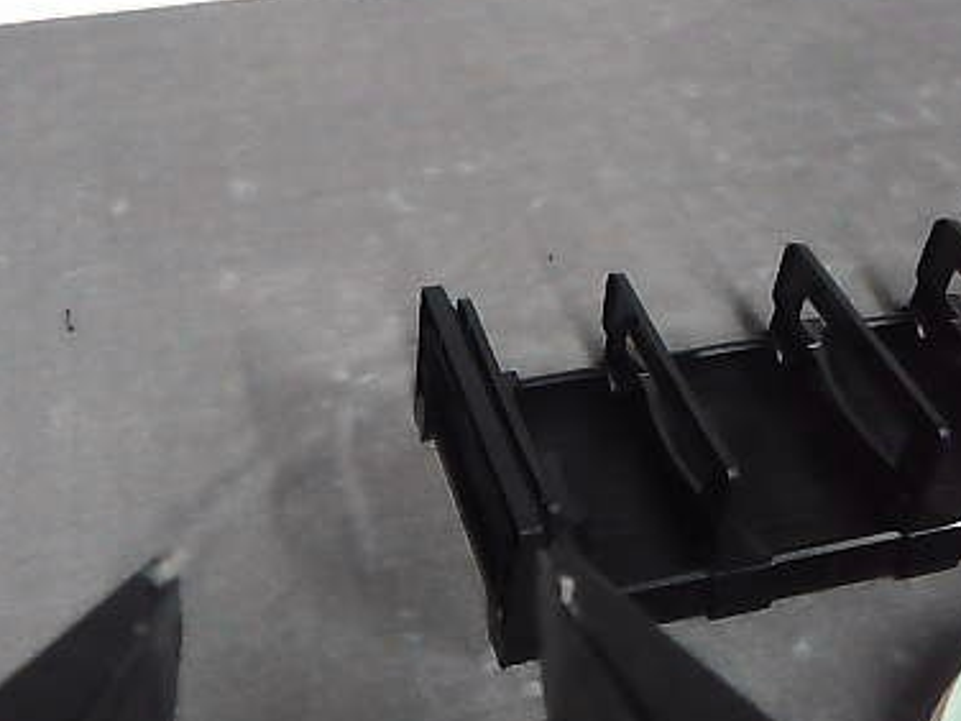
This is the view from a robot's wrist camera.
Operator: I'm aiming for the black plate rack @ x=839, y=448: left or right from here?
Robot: Right for the black plate rack.
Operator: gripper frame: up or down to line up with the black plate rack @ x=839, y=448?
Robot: Move the gripper down.
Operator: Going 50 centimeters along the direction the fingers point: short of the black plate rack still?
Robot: No.
